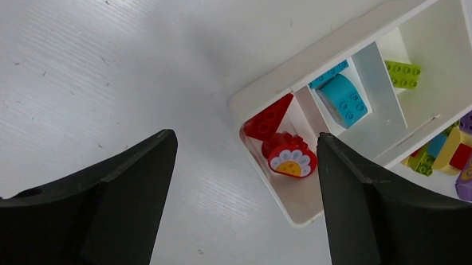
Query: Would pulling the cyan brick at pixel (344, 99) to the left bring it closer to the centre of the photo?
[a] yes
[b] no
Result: a
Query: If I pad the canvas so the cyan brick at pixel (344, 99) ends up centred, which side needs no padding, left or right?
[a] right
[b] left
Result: b
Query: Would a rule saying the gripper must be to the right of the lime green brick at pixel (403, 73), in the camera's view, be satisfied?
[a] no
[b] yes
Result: a
